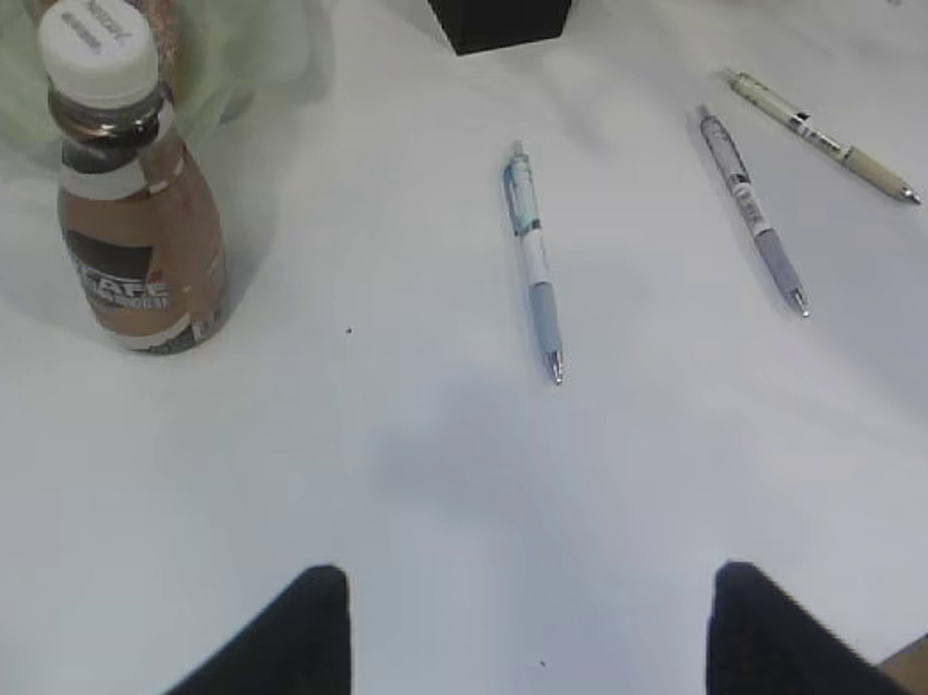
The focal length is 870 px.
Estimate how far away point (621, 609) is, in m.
0.397
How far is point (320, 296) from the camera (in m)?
0.428
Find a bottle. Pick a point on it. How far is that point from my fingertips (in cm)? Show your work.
Where the fingertips would meet: at (532, 625), depth ≈ 12.0 cm
Bottle: at (137, 213), depth ≈ 31.0 cm
Forward = object depth − fingertip depth = 31.0 − 12.0 = 19.0 cm
Right of the fingertips ≈ -13.6 cm
Down from the fingertips ≈ -9.6 cm
Total distance = √(forward² + right² + down²) = √(19.0² + (-13.6)² + (-9.6)²) = 25.3 cm
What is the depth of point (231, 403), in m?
0.395
